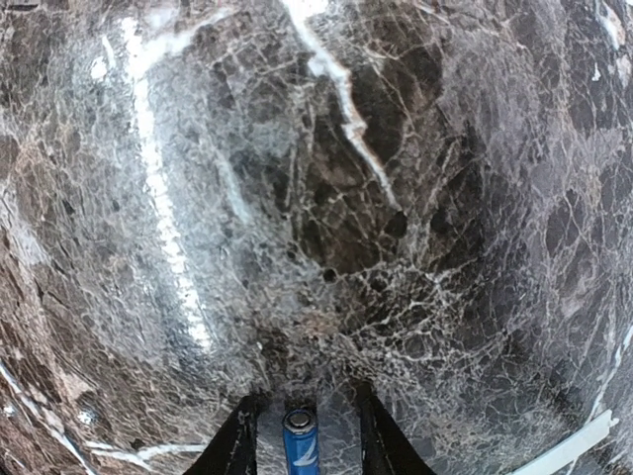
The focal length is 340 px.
closest to lens, point (163, 71) or point (71, 356):
point (163, 71)
the blue battery at (300, 443) depth estimate:
91 millimeters
point (170, 307) z distance from camera:
87 millimeters
